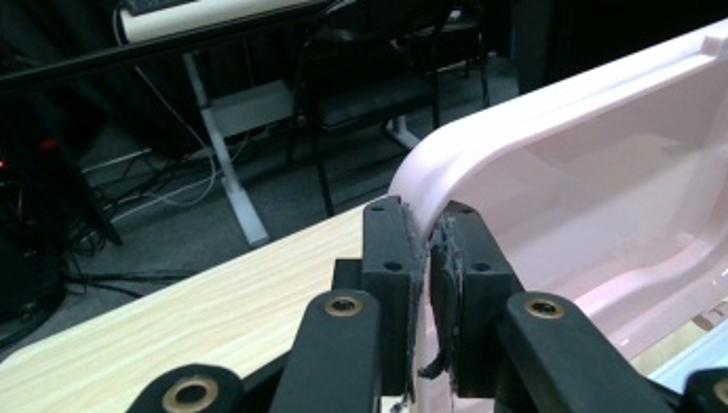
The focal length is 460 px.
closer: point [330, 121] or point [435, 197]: point [435, 197]
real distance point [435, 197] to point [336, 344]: 1.9 inches
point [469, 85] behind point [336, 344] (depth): 93.5 inches
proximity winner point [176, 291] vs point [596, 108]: point [596, 108]
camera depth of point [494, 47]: 98.2 inches
